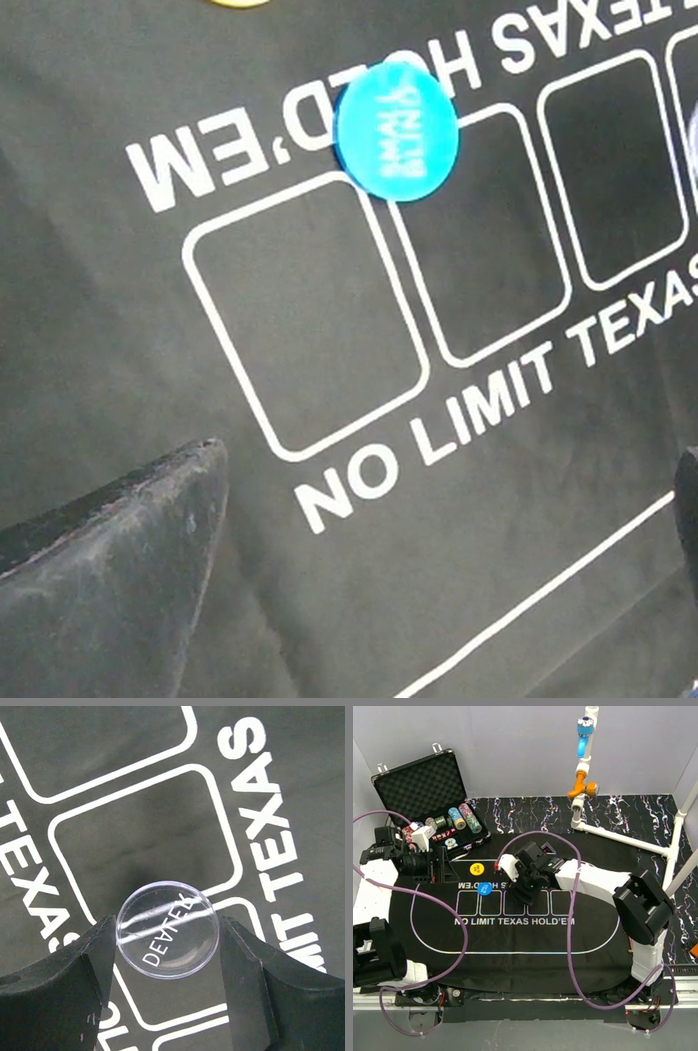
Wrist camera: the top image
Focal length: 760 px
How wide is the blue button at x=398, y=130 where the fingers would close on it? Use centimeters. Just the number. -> 5.0
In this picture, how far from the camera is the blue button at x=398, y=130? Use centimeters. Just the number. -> 28.0
